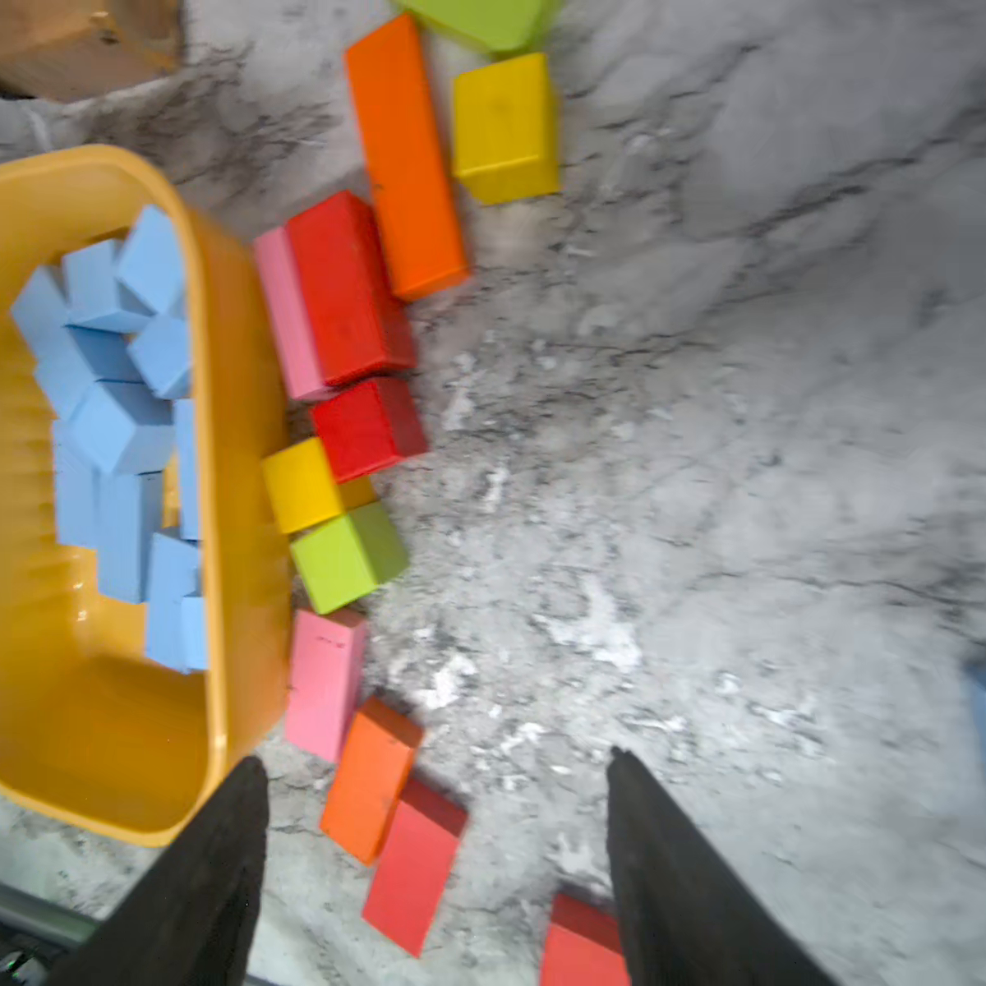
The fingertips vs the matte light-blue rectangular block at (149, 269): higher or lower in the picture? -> lower
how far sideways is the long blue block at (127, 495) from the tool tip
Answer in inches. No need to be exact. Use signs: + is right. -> -6
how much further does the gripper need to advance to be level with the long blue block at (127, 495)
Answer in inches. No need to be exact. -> 7
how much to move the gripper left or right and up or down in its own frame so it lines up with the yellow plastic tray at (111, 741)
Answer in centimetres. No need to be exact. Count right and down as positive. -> -17, 15
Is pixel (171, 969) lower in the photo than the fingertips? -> yep
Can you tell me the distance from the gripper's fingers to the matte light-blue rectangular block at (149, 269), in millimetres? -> 209
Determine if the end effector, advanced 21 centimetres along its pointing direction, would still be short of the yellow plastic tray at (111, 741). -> nope
